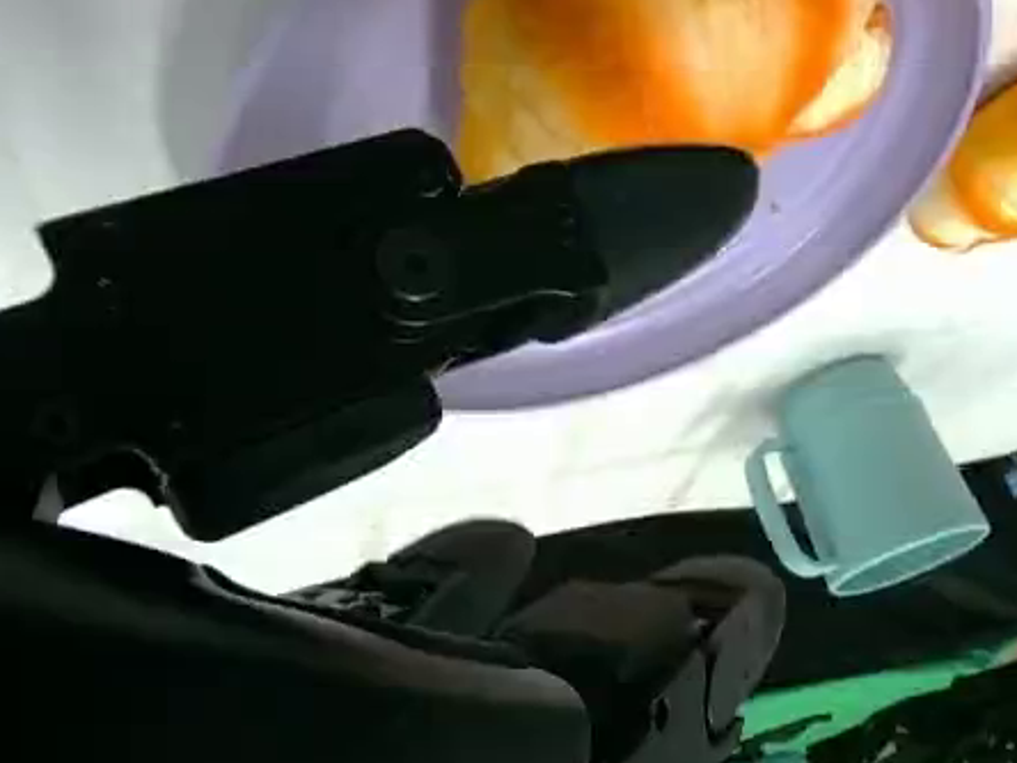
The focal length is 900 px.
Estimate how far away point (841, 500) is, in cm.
40.3
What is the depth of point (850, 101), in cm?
20.5
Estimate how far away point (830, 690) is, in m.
0.936
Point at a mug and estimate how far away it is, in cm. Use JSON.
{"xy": [889, 512], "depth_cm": 39.3}
